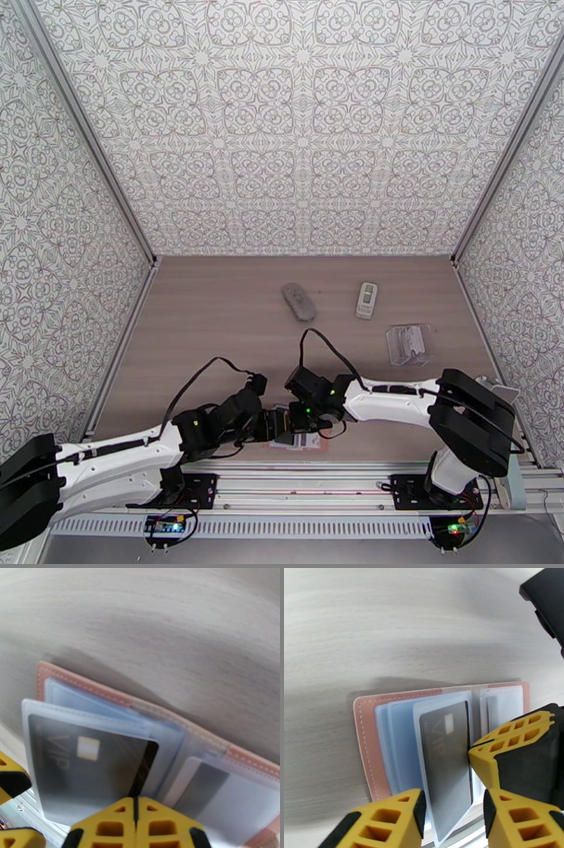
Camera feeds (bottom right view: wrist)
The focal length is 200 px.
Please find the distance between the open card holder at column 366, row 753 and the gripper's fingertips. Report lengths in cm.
5.6
